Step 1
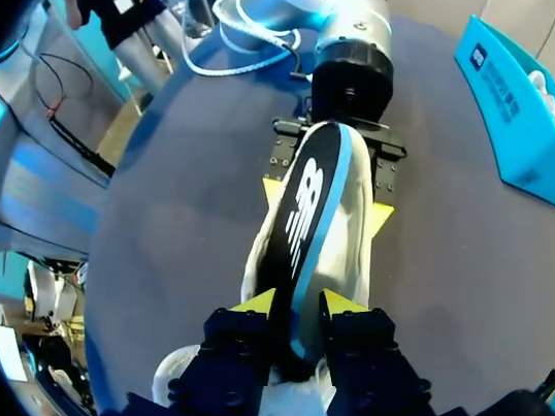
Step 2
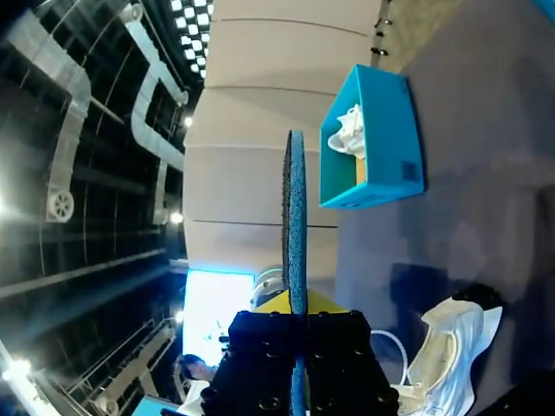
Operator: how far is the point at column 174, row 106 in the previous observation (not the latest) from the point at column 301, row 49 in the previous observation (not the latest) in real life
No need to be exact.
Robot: approximately 26 centimetres
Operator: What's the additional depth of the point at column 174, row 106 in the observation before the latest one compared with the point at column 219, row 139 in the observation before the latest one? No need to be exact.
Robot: approximately 5 centimetres
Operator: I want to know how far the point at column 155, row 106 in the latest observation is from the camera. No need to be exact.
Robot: approximately 428 centimetres
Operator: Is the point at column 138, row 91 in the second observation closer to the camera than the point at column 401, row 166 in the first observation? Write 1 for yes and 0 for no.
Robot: 0
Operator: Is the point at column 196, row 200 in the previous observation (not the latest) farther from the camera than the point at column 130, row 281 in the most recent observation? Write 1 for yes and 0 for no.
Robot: 0
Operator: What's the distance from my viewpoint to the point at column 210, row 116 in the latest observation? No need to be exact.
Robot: approximately 188 centimetres
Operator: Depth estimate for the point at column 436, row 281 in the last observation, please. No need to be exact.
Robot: approximately 31 centimetres
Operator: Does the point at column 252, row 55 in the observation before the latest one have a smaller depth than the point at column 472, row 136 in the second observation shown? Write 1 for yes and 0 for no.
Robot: 0
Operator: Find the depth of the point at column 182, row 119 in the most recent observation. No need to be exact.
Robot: approximately 521 centimetres
